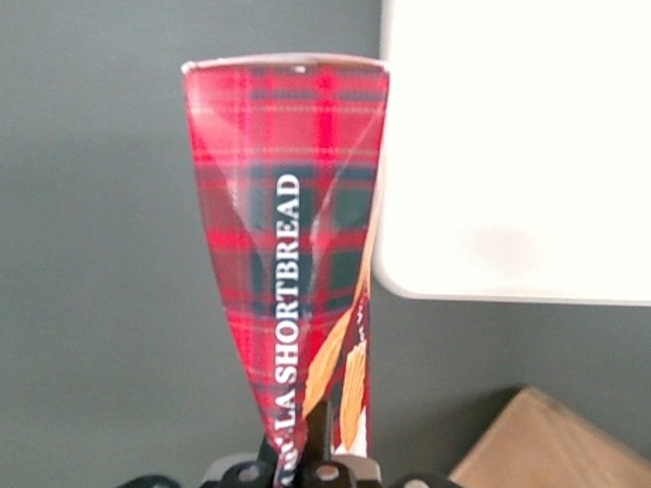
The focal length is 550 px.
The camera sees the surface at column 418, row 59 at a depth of 38.9cm.
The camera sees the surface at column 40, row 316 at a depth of 45.5cm.
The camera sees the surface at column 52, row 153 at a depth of 41.9cm.
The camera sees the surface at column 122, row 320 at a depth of 45.2cm.
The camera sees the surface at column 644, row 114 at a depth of 39.0cm.
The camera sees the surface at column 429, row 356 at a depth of 44.9cm.
